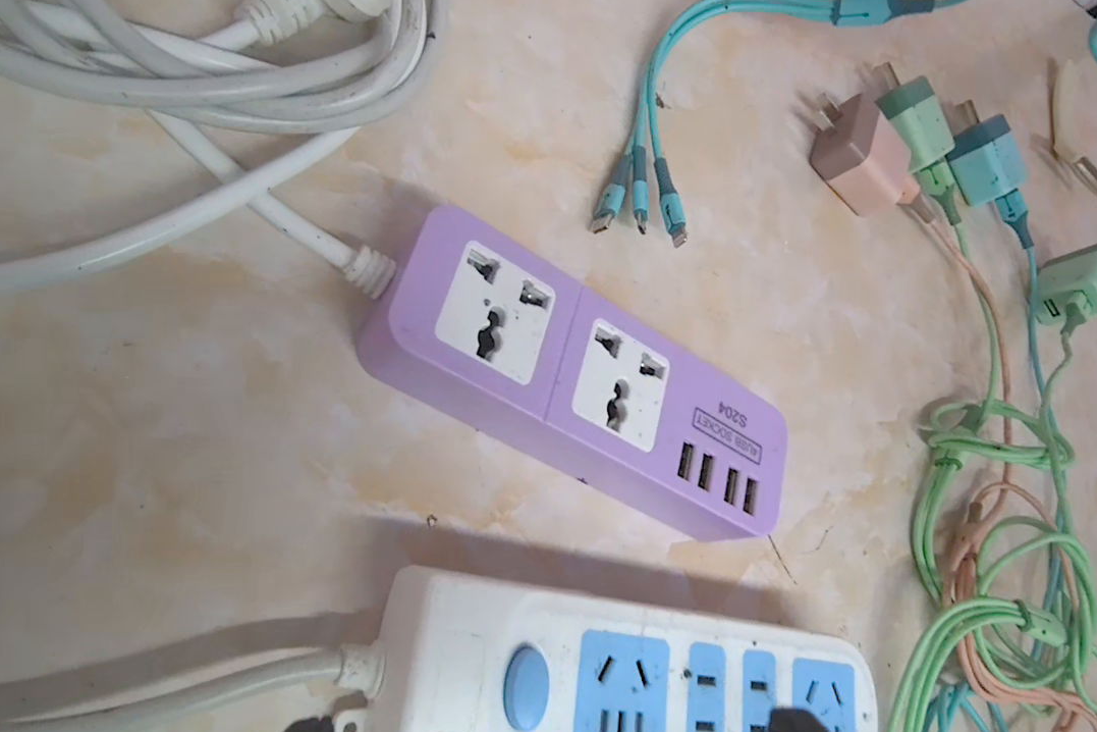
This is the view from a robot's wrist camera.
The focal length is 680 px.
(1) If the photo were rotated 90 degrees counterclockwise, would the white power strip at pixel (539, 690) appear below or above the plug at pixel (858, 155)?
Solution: below
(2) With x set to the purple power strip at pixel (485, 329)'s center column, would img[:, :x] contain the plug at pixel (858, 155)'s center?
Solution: no
